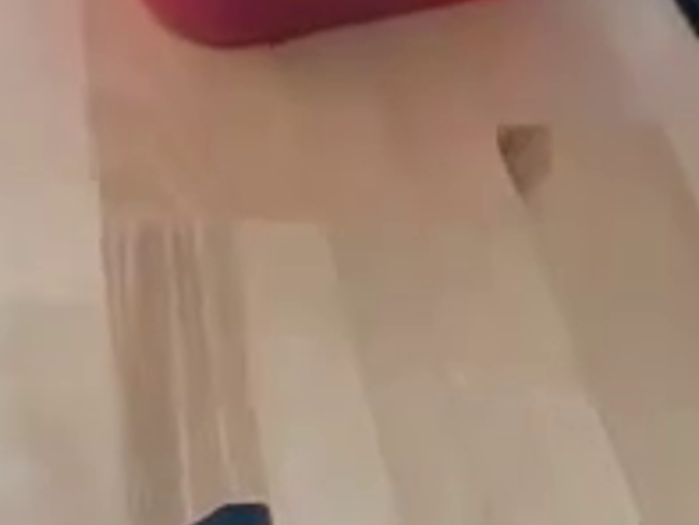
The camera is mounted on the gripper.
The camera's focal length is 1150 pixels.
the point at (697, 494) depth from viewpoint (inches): 8.7
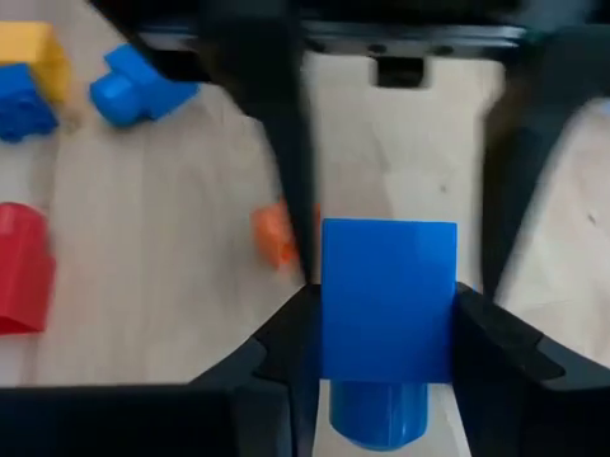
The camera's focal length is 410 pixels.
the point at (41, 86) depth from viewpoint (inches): 9.6
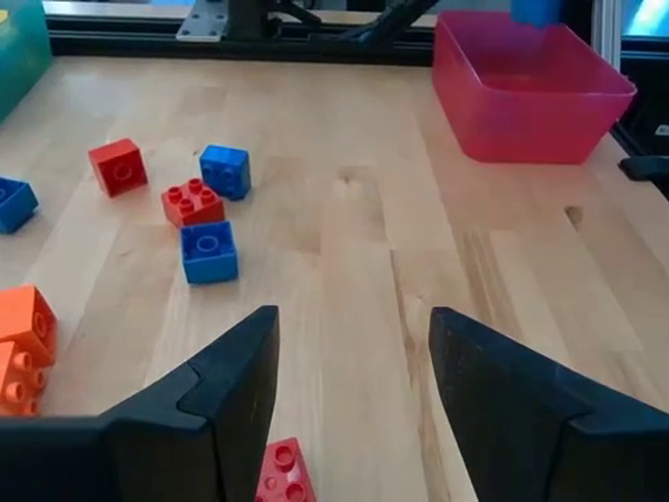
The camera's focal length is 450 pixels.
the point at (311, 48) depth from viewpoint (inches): 20.2
